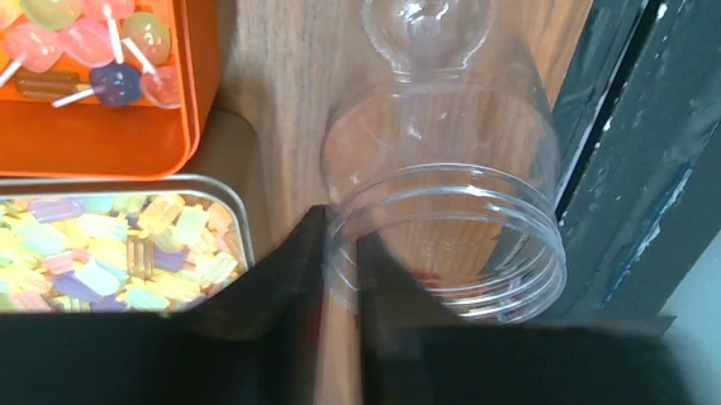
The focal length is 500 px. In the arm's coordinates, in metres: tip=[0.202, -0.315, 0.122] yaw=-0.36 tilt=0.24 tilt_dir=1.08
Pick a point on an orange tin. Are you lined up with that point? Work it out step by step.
Orange tin: pixel (12, 133)
Going straight down, the gripper lands at: (341, 64)
Error right in the picture ≈ -0.144 m
Error up in the picture ≈ -0.018 m
Picture right, in the arm's axes = (cos(yaw), sin(yaw)) = (cos(-0.36), sin(-0.36)) = (0.936, -0.352)
Picture up, in the arm's axes = (-sin(yaw), cos(yaw)) = (0.352, 0.936)
Move = error right * picture right + error up * picture up = -0.144 * (0.936, -0.352) + (-0.018) * (0.352, 0.936) = (-0.141, 0.034) m
New position = tip + move = (0.202, -0.315) + (-0.141, 0.034) = (0.061, -0.281) m
Length of the move = sqrt((-0.141)^2 + 0.034^2) = 0.145 m
Lined up (within 0.02 m)? 0.145 >= 0.02, so no
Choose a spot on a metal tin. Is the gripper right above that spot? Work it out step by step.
Metal tin: pixel (223, 174)
Going straight down, the gripper lands at: (341, 64)
Error right in the picture ≈ -0.052 m
Error up in the picture ≈ -0.032 m
Picture right, in the arm's axes = (cos(yaw), sin(yaw)) = (cos(-0.36), sin(-0.36)) = (0.936, -0.352)
Picture up, in the arm's axes = (-sin(yaw), cos(yaw)) = (0.352, 0.936)
Move = error right * picture right + error up * picture up = -0.052 * (0.936, -0.352) + (-0.032) * (0.352, 0.936) = (-0.060, -0.012) m
New position = tip + move = (0.202, -0.315) + (-0.060, -0.012) = (0.142, -0.327) m
Length of the move = sqrt((-0.060)^2 + (-0.012)^2) = 0.061 m
Lined up (within 0.02 m)? 0.061 >= 0.02, so no
